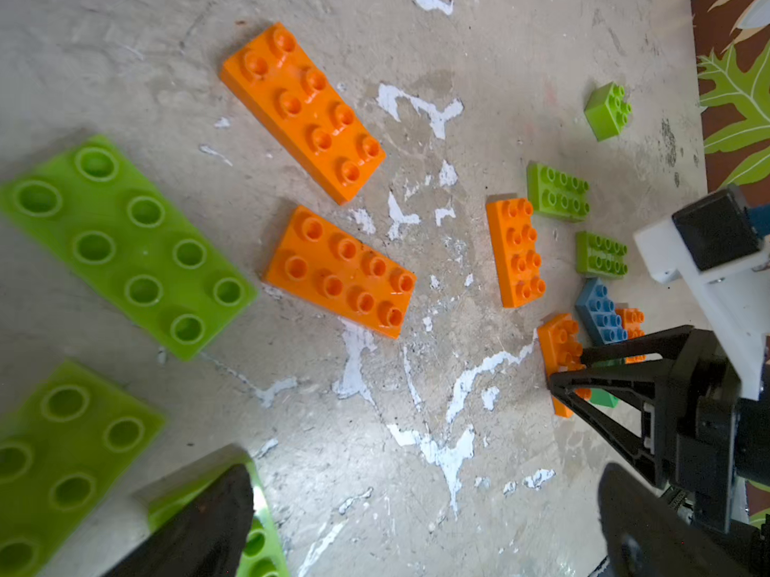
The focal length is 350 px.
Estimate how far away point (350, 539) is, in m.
0.157
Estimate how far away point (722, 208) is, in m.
0.163
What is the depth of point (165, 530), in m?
0.071
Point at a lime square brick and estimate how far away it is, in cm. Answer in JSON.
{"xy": [557, 191], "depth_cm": 26.1}
